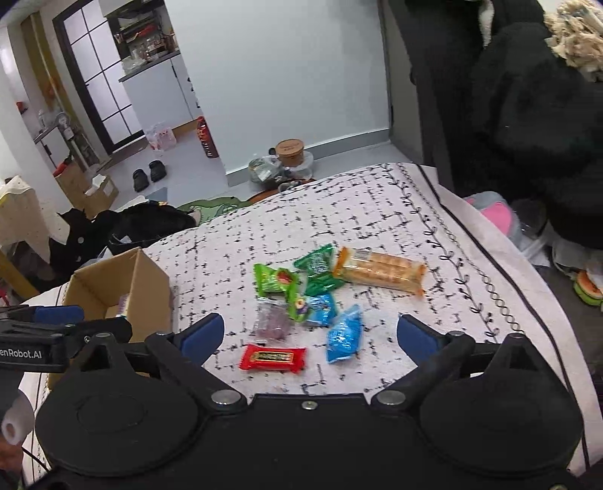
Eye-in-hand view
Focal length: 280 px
Along the camera's viewing axis, pixel (139, 312) is 28 cm out.
Measured point to point, pixel (523, 170) and pixel (222, 64) are 124 cm apart.
The straight-line distance between pixel (144, 77) and pixel (144, 389) is 263 cm.
The camera sees pixel (222, 64) at a depth of 102 cm.
Pixel (213, 80) appears at a camera distance of 107 cm.
From where the picture was taken, pixel (523, 170) is about 26 cm away.
The camera depth at pixel (144, 389) is 5 cm.
From the look of it, pixel (145, 115) is 199 cm from the camera.
